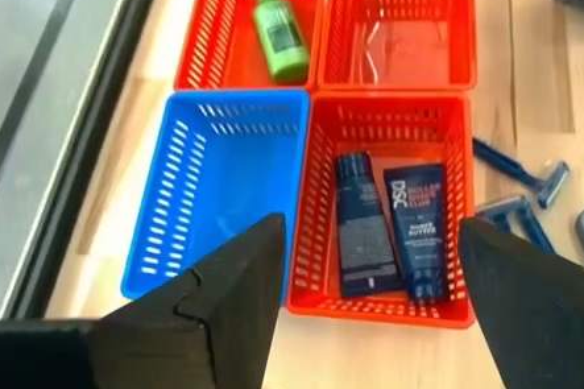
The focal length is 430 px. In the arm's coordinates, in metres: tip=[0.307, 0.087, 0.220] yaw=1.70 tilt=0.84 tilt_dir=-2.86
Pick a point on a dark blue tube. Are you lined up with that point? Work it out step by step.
Dark blue tube: pixel (417, 181)
Spot straight below the gripper: (401, 315)
Offset right in the image: about 0.017 m
Offset up in the image: about 0.100 m
Image right, in the arm's axes = (cos(yaw), sin(yaw)) = (cos(1.70), sin(1.70)) = (-0.129, 0.992)
Image up, in the arm's axes = (-sin(yaw), cos(yaw)) = (-0.992, -0.129)
Move = offset right * image right + offset up * image up = 0.017 * (-0.129, 0.992) + 0.100 * (-0.992, -0.129) = (-0.101, 0.004) m
Goal = tip + move = (0.307, 0.087) + (-0.101, 0.004) = (0.206, 0.091) m
Distance to move = sqrt((-0.101)^2 + 0.004^2) = 0.101 m
Lined up (within 0.02 m)? 0.101 >= 0.02, so no
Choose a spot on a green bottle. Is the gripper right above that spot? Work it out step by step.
Green bottle: pixel (280, 34)
Spot straight below the gripper: (401, 315)
Offset right in the image: about -0.087 m
Offset up in the image: about 0.232 m
Image right, in the arm's axes = (cos(yaw), sin(yaw)) = (cos(1.70), sin(1.70)) = (-0.129, 0.992)
Image up, in the arm's axes = (-sin(yaw), cos(yaw)) = (-0.992, -0.129)
Move = offset right * image right + offset up * image up = -0.087 * (-0.129, 0.992) + 0.232 * (-0.992, -0.129) = (-0.219, -0.116) m
Goal = tip + move = (0.307, 0.087) + (-0.219, -0.116) = (0.088, -0.029) m
Distance to move = sqrt((-0.219)^2 + (-0.116)^2) = 0.248 m
Lined up (within 0.02 m)? 0.248 >= 0.02, so no
